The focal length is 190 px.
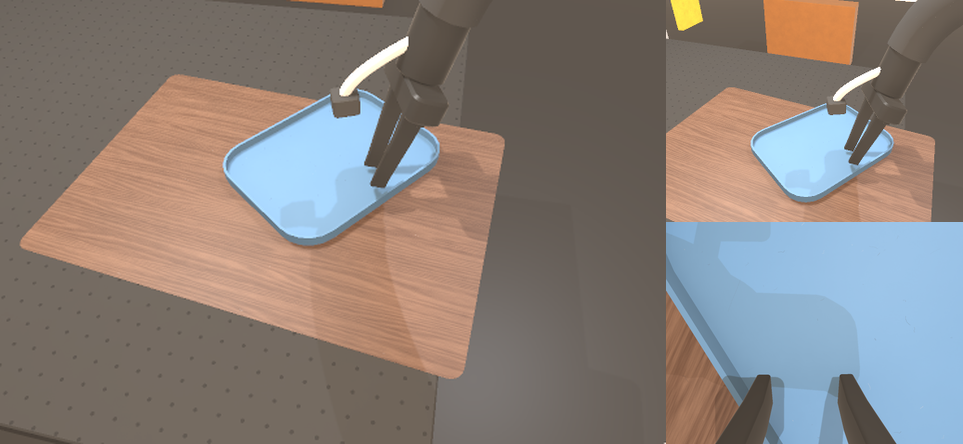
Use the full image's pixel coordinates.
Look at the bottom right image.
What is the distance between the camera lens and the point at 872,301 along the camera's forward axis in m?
0.11

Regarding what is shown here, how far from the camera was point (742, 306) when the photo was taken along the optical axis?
115mm

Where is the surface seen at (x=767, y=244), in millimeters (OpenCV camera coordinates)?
(-28, -53, 113)

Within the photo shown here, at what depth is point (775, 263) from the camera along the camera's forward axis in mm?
113

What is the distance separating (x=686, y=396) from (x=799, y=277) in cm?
10.8

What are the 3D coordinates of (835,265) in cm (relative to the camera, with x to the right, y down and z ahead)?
(1.2, -3.9, 11.1)

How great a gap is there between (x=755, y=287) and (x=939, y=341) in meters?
0.11

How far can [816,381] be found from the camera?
0.377 feet

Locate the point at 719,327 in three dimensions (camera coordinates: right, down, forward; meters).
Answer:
(-0.060, -0.004, 0.117)

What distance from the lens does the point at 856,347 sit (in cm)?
11.3

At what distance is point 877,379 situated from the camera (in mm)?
113

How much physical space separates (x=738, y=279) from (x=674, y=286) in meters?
0.04

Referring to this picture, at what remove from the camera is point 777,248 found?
0.11 meters

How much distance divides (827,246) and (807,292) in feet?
0.09

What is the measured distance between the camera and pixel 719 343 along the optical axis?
11.7cm

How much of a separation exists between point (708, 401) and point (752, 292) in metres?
0.08

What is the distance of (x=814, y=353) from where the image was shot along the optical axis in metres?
0.11
